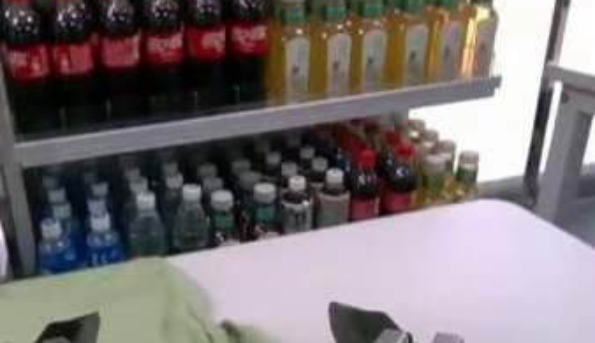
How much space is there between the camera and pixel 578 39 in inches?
82.81

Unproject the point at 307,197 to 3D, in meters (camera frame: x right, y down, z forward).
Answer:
(0.013, 0.049, 1.076)

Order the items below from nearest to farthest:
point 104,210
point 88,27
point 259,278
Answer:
point 259,278 → point 88,27 → point 104,210

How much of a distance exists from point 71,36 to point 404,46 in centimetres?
56.6

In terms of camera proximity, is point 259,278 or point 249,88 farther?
point 249,88

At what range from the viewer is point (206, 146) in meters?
1.216

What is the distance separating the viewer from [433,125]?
72.42 inches

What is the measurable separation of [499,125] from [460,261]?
1.619 meters

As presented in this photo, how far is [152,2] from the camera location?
2.888 feet

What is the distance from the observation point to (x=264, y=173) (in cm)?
116.0

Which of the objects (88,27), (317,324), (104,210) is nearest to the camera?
(317,324)

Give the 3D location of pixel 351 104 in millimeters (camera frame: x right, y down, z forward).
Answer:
(88, -115, 1036)

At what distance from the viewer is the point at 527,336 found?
1.183 feet

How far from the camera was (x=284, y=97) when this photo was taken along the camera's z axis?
3.309 ft

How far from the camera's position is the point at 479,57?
1.139m

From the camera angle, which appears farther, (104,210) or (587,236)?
(587,236)

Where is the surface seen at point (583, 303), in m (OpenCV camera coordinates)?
(0.178, 0.084, 0.395)

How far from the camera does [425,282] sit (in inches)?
16.12

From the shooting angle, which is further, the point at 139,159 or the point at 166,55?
the point at 139,159

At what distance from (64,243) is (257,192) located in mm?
350

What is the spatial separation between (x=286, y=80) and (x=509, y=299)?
666 mm

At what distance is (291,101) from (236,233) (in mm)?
263

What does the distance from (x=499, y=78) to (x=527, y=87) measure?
2.840 ft
